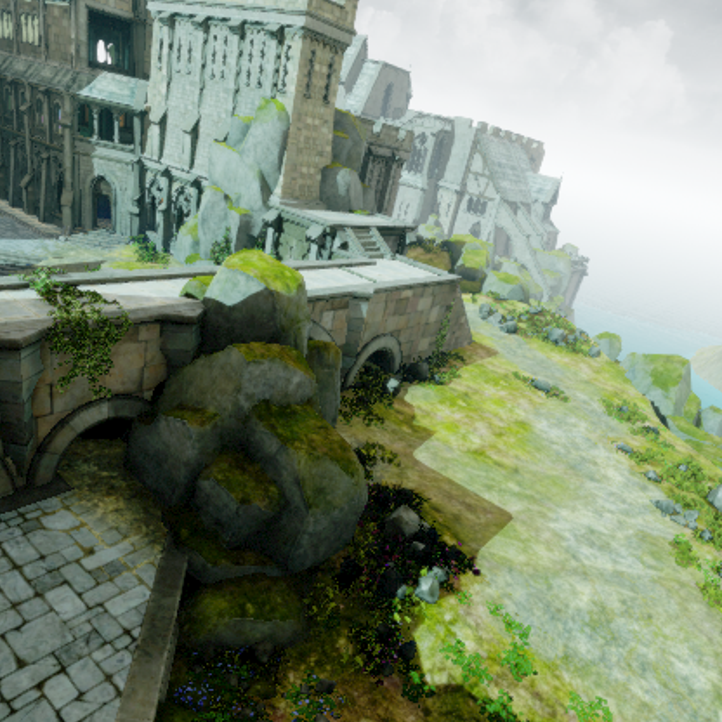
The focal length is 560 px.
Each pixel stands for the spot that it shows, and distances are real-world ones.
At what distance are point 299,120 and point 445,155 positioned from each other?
149 feet

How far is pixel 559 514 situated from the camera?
2024cm

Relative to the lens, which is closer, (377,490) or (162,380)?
(162,380)

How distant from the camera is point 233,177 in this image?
33.4m

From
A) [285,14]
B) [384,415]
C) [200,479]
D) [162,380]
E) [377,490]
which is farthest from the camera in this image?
[285,14]

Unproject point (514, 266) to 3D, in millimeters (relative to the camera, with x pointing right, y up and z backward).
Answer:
(18151, 10822, -69461)

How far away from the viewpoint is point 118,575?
1319cm

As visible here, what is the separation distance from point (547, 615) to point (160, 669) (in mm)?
10680

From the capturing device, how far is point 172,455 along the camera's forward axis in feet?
51.6

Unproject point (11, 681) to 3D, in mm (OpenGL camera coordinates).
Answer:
(-7024, -6417, -10075)

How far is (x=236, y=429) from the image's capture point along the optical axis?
1560cm

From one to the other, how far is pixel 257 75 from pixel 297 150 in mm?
4632

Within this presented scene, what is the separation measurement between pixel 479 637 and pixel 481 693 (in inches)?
60.1

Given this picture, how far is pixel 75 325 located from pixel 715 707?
19534 mm

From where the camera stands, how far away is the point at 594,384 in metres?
35.3

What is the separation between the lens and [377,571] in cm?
1533

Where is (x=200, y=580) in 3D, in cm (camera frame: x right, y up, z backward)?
(-434, -593, -1412)

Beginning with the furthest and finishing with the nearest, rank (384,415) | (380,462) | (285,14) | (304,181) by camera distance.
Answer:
1. (304,181)
2. (285,14)
3. (384,415)
4. (380,462)

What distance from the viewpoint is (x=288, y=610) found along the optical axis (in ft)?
45.7

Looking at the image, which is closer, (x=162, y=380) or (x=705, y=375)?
(x=162, y=380)

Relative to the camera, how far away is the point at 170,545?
47.6 ft

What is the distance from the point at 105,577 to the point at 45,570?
1419 mm

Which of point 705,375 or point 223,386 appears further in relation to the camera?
point 705,375
